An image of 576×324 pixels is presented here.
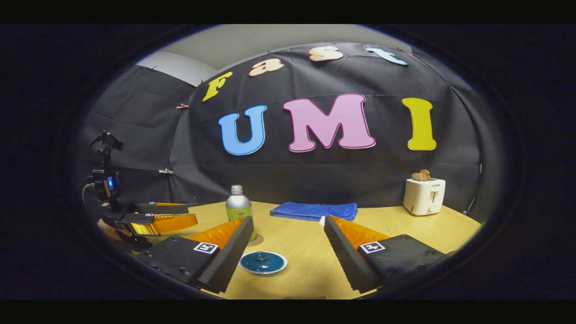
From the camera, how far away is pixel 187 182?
0.857 metres

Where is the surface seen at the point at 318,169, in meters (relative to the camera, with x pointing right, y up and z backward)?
(0.131, 0.017, -0.578)

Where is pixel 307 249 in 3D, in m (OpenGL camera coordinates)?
(0.046, -0.213, -0.280)

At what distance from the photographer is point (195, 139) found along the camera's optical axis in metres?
0.879

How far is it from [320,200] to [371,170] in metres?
0.281

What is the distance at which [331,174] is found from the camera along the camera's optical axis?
558 mm

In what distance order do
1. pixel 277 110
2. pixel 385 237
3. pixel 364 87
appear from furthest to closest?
pixel 277 110
pixel 364 87
pixel 385 237

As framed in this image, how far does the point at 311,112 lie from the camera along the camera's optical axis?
1.689 ft

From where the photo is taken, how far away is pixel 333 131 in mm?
500

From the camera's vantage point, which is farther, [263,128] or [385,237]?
[263,128]

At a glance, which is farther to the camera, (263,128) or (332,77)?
(263,128)

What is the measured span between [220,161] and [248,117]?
382mm

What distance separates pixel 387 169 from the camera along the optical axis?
0.432 meters

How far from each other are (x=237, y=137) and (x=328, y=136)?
0.496 metres

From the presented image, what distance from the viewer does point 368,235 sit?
0.085 metres

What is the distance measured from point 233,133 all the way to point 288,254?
0.727 meters

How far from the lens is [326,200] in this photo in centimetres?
60.2

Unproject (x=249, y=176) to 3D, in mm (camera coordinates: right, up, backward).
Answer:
(-222, -22, -762)

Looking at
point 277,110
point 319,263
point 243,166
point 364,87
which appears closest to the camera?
point 319,263

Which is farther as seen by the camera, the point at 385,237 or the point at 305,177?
the point at 305,177

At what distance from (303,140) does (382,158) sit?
1.133 feet

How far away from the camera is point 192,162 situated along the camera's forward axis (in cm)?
89.9

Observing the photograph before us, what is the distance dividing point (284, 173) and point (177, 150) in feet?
2.951
